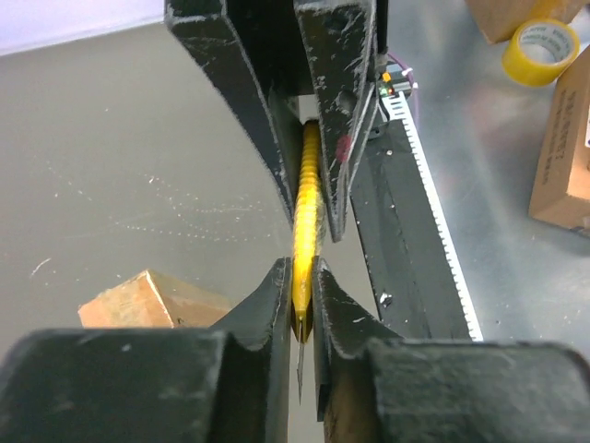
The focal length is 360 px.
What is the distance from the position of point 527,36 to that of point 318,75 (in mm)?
621

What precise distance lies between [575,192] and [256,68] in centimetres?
47.0

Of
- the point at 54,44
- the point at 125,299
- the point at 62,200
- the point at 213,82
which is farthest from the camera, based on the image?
the point at 54,44

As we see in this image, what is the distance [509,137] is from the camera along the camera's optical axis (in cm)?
56.9

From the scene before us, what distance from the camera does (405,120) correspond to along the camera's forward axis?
58.7 cm

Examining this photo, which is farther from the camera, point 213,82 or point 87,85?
point 87,85

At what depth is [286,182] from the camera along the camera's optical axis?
0.544 feet

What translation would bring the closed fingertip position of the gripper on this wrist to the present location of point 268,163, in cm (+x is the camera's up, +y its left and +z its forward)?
(4.5, 1.5, 1.3)

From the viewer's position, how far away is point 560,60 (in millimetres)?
554

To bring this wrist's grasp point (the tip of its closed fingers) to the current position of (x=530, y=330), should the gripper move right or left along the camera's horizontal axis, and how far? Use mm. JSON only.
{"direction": "right", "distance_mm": 314}

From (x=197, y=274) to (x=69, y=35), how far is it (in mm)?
558

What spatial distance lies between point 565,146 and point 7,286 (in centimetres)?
84.9

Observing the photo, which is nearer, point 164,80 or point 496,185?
point 496,185

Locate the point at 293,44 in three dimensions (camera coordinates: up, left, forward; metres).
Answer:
(0.073, 0.003, 0.148)

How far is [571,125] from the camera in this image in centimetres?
48.6

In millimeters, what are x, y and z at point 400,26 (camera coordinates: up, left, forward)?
(354, -182, 646)

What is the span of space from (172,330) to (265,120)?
0.123 metres

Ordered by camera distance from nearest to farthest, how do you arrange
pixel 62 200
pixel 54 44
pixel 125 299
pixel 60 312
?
1. pixel 125 299
2. pixel 60 312
3. pixel 62 200
4. pixel 54 44

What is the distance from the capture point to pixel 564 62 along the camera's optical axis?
54.7cm

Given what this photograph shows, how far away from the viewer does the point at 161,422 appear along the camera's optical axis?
3.0cm

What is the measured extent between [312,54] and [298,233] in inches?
2.64

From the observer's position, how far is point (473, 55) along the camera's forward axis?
2.021 ft

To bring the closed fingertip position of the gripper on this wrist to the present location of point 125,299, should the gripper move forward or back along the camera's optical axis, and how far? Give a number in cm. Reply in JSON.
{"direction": "forward", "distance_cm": 12.5}

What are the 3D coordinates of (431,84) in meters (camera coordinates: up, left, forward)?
(0.233, -0.224, 0.606)

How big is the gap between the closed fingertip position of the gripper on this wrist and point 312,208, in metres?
0.026

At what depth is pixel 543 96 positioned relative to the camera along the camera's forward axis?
1.913 ft

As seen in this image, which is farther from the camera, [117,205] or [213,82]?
[117,205]
